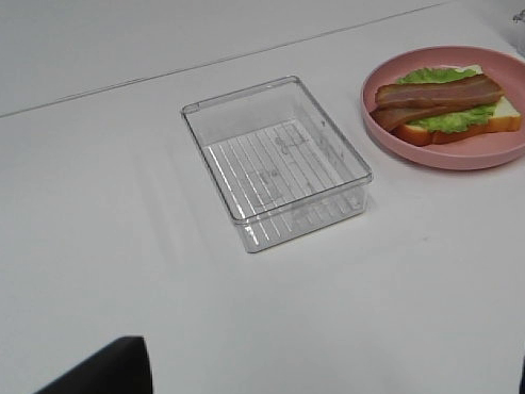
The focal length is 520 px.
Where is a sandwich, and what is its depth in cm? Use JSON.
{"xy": [436, 105], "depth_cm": 56.1}
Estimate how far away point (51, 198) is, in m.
0.539
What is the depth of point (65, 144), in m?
0.598
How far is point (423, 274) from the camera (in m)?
0.455
